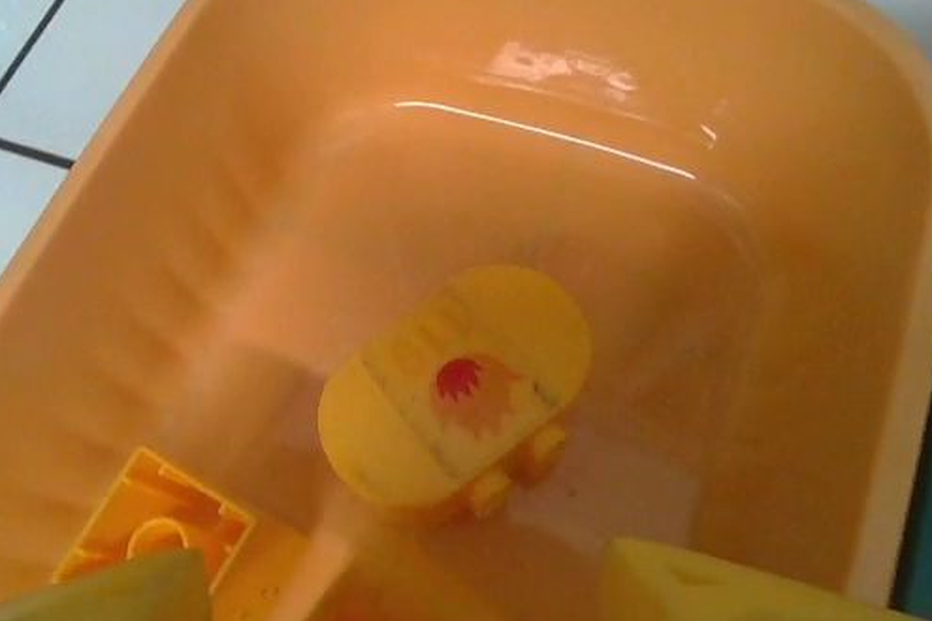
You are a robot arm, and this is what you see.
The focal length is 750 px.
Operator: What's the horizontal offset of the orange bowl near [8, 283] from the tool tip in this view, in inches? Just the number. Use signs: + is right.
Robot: -3.1
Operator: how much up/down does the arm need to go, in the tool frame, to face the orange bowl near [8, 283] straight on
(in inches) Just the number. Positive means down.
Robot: -0.4
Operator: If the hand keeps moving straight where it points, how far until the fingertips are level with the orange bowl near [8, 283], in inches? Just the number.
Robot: 2.7
